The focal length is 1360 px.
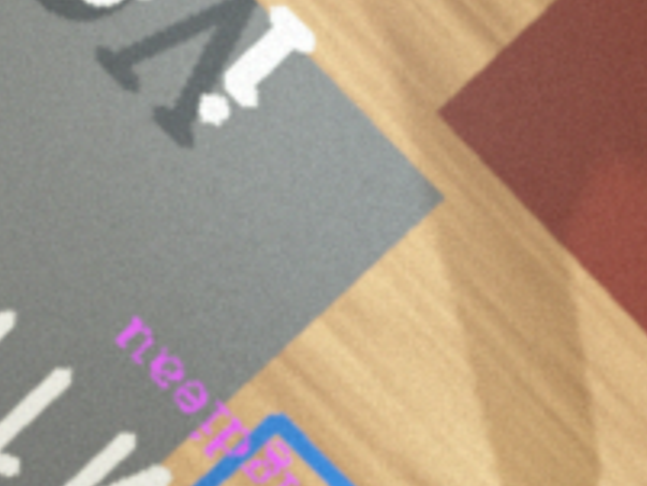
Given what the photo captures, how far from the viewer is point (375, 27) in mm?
119

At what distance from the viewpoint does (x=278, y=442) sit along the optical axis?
0.411ft

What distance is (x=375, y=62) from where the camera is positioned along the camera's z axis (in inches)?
4.71

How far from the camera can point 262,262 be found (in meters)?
0.12

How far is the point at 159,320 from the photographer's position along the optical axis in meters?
0.12
